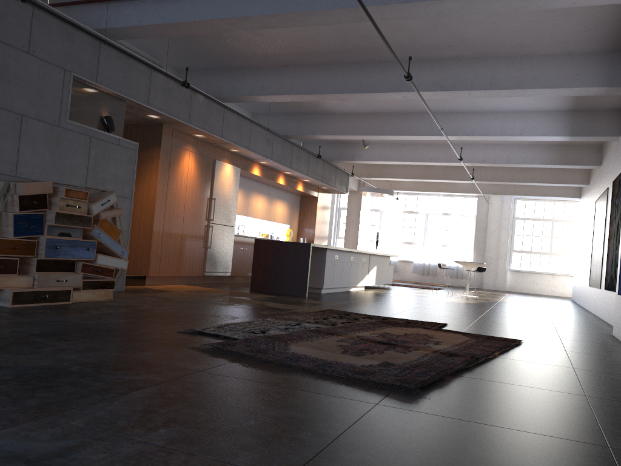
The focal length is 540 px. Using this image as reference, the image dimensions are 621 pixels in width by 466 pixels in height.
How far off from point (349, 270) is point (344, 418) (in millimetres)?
9596

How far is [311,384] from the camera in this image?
3.14m

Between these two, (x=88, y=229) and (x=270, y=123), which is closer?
(x=88, y=229)

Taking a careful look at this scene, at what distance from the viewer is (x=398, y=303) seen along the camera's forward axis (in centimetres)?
1006

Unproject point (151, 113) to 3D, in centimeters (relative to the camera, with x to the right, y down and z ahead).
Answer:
(-281, -203, 828)

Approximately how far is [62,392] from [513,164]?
41.6 ft

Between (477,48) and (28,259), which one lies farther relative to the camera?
(477,48)

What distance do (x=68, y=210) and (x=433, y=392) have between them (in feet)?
14.7

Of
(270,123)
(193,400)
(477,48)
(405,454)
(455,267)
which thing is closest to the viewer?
(405,454)

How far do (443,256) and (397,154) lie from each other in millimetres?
8960

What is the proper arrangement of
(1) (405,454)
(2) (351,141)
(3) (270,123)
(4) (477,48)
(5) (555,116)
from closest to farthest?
(1) (405,454)
(4) (477,48)
(5) (555,116)
(3) (270,123)
(2) (351,141)

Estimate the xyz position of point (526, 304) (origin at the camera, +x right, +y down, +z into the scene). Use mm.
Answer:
(4712, 1469, 13126)

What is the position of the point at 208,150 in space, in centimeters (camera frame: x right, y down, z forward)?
(-239, -180, 1029)

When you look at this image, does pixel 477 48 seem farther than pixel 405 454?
Yes

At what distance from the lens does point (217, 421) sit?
2328 mm

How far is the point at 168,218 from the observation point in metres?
9.29

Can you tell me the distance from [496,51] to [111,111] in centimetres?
556

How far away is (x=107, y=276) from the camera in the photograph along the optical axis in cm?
639

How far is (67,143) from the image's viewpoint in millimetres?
6614

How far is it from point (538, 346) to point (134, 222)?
6.66 metres

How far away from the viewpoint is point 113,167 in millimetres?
7351

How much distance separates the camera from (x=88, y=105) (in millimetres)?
7001

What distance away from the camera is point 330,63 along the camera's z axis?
29.4 ft
